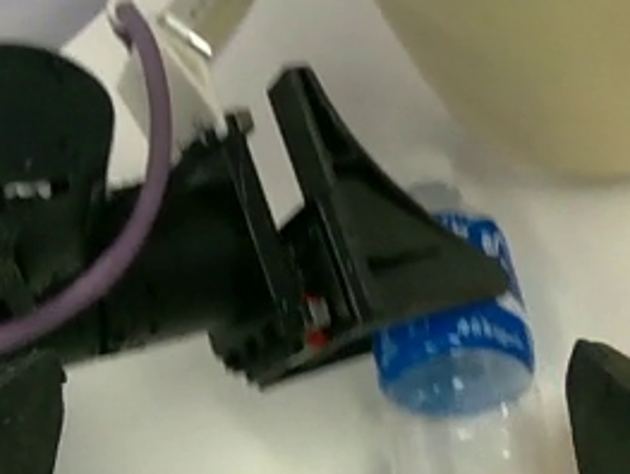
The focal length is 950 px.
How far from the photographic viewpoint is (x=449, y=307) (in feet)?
1.166

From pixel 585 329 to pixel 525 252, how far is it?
0.160 feet

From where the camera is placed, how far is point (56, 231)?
267 millimetres

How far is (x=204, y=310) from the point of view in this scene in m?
0.330

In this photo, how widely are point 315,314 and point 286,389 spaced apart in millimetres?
140

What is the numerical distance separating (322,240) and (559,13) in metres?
0.113

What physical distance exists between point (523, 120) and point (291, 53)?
0.684 feet

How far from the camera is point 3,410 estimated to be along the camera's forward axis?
12.6 cm

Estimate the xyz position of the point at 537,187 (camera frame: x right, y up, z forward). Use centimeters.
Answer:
(10.7, 2.4, 45.2)

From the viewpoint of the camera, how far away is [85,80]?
275 millimetres

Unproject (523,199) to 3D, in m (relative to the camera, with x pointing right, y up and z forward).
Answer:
(0.100, 0.018, 0.452)

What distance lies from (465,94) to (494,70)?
0.123 ft

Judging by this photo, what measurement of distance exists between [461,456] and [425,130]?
178mm

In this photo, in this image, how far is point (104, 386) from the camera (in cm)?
50.5

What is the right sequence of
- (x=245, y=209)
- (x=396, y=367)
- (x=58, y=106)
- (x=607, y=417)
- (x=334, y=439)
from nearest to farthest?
(x=607, y=417), (x=58, y=106), (x=245, y=209), (x=396, y=367), (x=334, y=439)

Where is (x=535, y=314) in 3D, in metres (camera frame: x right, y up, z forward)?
(0.099, -0.035, 0.420)

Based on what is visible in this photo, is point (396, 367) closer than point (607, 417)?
No

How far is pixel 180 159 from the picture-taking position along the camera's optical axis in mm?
327

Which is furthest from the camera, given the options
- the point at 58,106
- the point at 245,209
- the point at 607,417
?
the point at 245,209

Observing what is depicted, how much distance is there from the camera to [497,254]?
0.380 m

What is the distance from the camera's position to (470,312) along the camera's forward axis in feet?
1.199

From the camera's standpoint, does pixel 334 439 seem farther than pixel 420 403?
Yes
